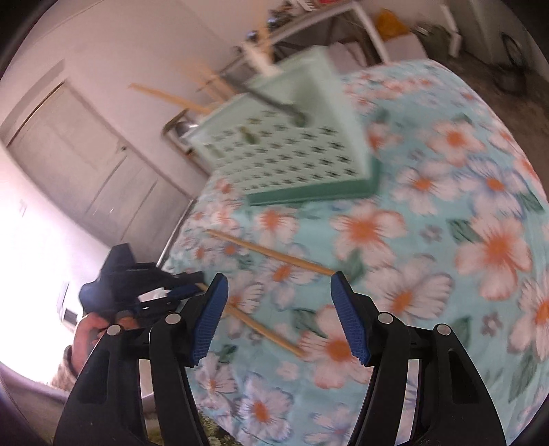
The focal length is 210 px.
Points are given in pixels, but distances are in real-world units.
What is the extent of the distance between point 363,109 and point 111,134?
6.348 feet

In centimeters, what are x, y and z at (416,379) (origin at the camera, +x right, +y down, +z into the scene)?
(8.0, 9.0, 7.8)

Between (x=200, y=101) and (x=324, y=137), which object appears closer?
(x=324, y=137)

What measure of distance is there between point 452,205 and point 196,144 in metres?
0.25

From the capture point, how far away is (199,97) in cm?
166.2

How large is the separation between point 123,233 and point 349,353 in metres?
1.86

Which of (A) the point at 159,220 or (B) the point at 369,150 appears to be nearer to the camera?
(B) the point at 369,150

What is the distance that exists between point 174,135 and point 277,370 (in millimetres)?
1829

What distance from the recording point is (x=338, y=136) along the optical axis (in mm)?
146

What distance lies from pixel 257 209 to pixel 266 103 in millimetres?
133

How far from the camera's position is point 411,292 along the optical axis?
4.45 inches

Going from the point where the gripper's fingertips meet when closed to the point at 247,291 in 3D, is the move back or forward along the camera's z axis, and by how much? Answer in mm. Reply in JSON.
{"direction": "forward", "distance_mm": 64}

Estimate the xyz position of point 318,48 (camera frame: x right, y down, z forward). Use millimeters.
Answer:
(24, -110, 95)

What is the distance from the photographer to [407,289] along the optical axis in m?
0.12

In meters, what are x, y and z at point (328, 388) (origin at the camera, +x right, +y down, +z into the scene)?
(0.032, 0.107, 0.106)

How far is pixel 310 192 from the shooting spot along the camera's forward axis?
0.22 metres

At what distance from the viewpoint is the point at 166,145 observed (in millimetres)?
1486

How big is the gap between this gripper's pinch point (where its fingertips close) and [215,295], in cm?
4.6

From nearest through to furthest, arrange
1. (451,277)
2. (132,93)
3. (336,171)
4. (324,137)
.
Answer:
(451,277) → (324,137) → (336,171) → (132,93)

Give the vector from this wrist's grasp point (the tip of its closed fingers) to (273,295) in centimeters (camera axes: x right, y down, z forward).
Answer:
(-0.6, 2.4, 4.6)

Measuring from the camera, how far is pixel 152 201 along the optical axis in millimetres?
1607

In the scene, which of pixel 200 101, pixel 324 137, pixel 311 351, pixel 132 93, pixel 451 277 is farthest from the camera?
pixel 200 101

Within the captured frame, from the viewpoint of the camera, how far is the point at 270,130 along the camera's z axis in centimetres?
16.4

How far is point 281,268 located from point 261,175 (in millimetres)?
103

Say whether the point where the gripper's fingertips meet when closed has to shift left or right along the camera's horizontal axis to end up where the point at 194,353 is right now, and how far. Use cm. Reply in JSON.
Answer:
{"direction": "left", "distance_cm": 3.3}

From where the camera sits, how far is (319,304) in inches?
5.82

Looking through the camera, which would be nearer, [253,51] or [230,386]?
[253,51]
